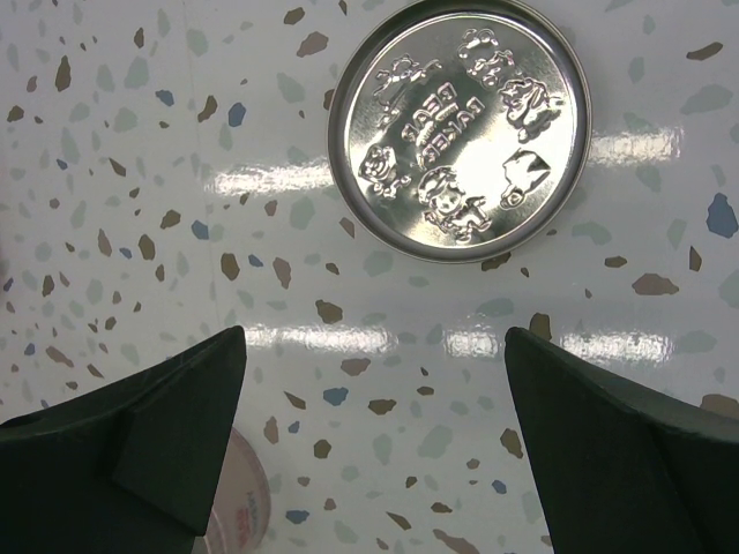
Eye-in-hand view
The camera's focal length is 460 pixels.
Question: How far into the scene is the surface at column 82, row 473, counting from the camera? Use a full sentence.
Answer: The photo places the surface at column 82, row 473 at a depth of 6.7 centimeters.

Question: I need to know which is nearer the camera, the round silver lid at column 458, row 127 or the surface at column 7, row 136. Use a full sentence.
Answer: From the camera's viewpoint, the closer of the round silver lid at column 458, row 127 and the surface at column 7, row 136 is the round silver lid at column 458, row 127.

Question: Based on this photo, what's the distance between the surface at column 95, row 182 and the round silver lid at column 458, row 127? Use a full sentence.
Answer: The round silver lid at column 458, row 127 lies at a distance from the surface at column 95, row 182 of about 26.8 centimeters.

Question: Need depth of the surface at column 178, row 83 from the camera. Use a full sentence.
Answer: Relative to the camera, the surface at column 178, row 83 sits at a depth of 29.7 centimeters.

Question: Could you estimate how far the surface at column 95, row 182 is from the camera? Use a full sentence.
Answer: From the lens, the surface at column 95, row 182 is about 33.2 centimeters away.

Question: Any idea how far the surface at column 7, row 136 is from the surface at column 146, row 70? Use a full sentence.
Answer: Going straight from the surface at column 7, row 136 to the surface at column 146, row 70 covers 14.4 centimeters.

Question: Tell me which of the surface at column 146, row 70 and the surface at column 397, row 152 sits nearer to the lens. Use a full sentence.
Answer: Comparing how far the surface at column 146, row 70 and the surface at column 397, row 152 are from the camera, the nearer is the surface at column 397, row 152.

